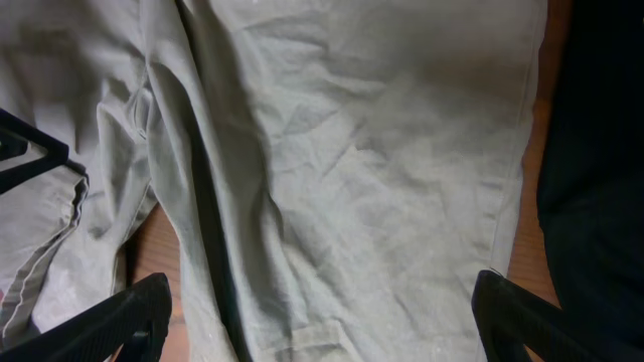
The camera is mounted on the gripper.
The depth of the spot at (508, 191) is 21 cm.
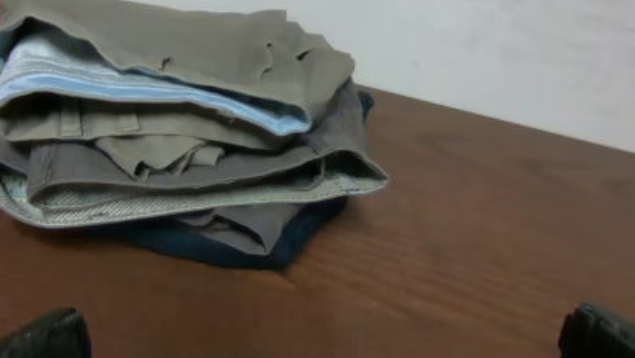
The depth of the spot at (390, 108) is 57 cm.
